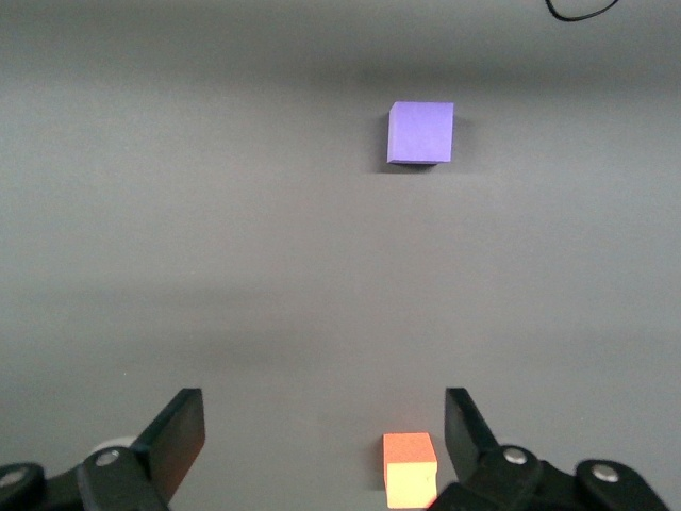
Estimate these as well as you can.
From the camera, how far is the surface at 379,372? Answer: 21.0 inches
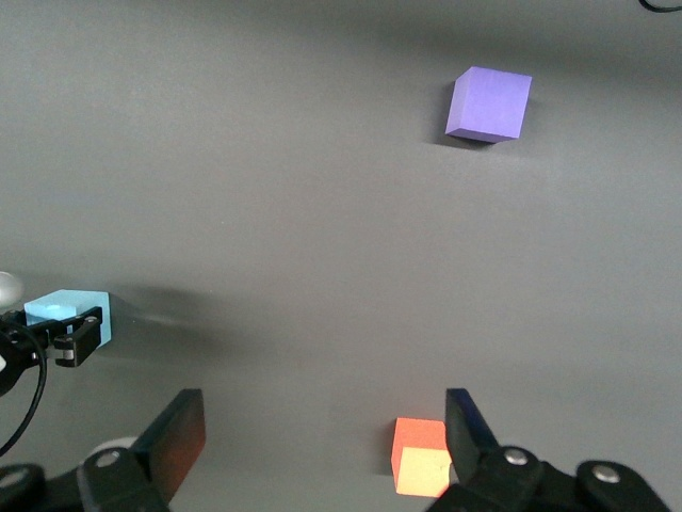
From the camera, how far is the surface at 224,195? Answer: 18.7 inches
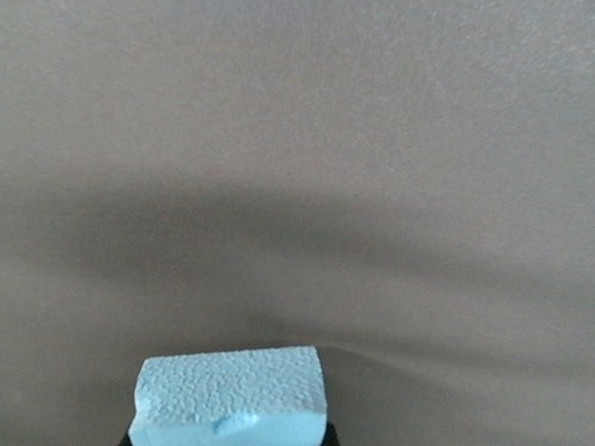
From the camera, how far is the surface at 385,204? Answer: 7.3 inches
